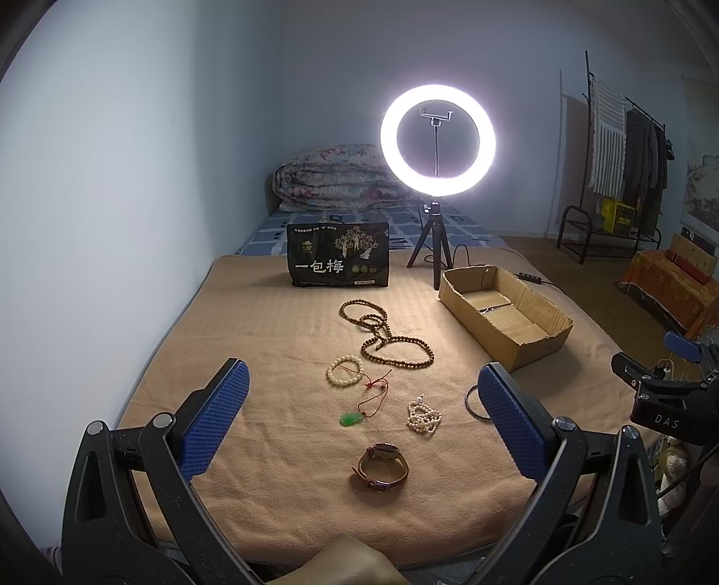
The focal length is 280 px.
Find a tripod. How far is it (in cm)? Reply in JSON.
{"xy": [437, 149], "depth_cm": 55.9}
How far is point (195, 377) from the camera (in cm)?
38.2
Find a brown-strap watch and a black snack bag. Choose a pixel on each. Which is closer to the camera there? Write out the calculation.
Brown-strap watch: at (382, 465), depth ≈ 27.8 cm
Black snack bag: at (337, 261), depth ≈ 63.4 cm
Comparison: 27.8 < 63.4
Closer: brown-strap watch
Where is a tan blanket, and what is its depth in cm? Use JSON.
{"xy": [269, 360], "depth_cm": 43.3}
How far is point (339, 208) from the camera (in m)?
1.358
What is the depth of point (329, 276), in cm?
64.2
